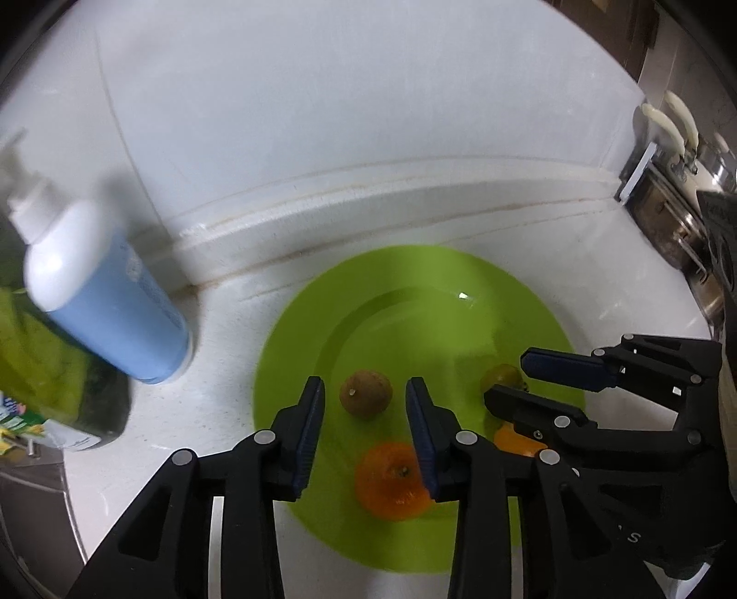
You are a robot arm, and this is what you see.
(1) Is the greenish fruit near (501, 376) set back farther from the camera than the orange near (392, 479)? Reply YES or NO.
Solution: YES
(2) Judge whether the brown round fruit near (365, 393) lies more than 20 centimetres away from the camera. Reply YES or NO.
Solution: NO
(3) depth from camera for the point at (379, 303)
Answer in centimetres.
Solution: 19.6 centimetres
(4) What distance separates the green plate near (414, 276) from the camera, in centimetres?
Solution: 20.3 centimetres
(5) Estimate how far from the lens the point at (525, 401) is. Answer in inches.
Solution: 4.3 inches
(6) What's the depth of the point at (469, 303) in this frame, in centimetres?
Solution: 20.1 centimetres
